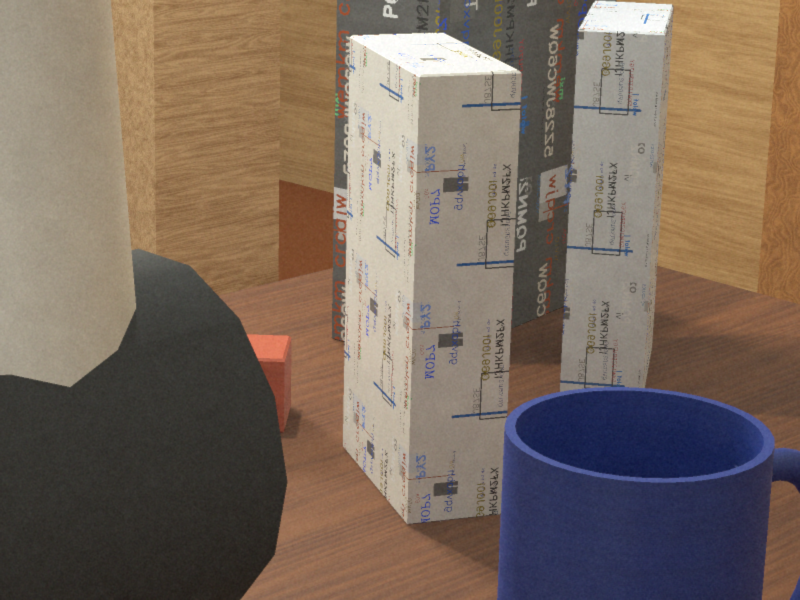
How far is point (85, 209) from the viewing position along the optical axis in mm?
431

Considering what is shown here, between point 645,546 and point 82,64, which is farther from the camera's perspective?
point 645,546

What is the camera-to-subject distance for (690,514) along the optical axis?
21.52 inches

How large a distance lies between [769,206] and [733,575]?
8.618 feet

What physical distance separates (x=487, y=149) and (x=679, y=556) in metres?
0.23

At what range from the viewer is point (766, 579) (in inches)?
28.78

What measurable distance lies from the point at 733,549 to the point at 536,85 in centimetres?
45.9

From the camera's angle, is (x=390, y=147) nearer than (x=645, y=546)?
No

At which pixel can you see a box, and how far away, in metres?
(615,194), 0.879 metres

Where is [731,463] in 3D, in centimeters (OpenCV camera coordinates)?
(9.8, 4.9, 60.1)

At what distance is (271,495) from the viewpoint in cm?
46.2

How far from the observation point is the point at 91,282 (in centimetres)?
43.4

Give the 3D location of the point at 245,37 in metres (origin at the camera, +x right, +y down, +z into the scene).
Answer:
(-0.266, -0.453, 3.490)

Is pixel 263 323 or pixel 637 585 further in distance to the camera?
pixel 263 323

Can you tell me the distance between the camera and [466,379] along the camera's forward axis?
0.76 meters

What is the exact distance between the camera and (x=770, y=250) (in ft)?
10.33

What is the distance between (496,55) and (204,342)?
51.5 centimetres

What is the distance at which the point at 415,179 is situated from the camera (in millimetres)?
731
